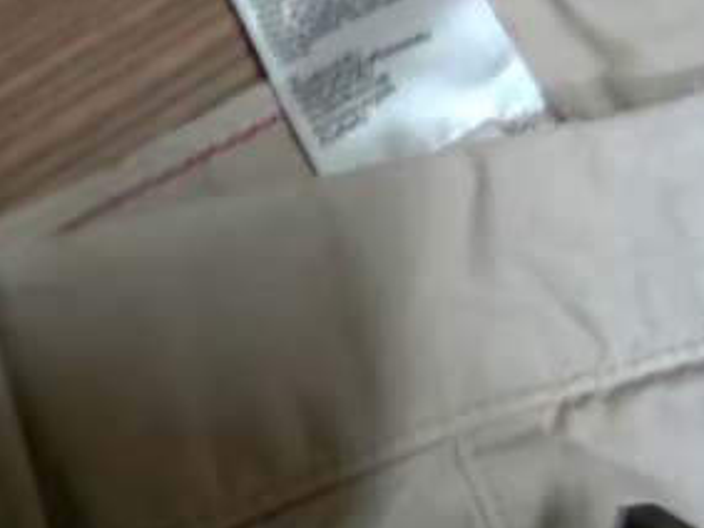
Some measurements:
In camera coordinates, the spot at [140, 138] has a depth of 12.7 centimeters.
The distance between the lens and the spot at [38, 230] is 12.3 centimeters.
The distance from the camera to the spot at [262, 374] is 11.1 centimeters.
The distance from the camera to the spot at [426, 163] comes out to 11.9 centimeters.
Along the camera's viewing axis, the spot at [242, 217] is 11.6 centimeters out.
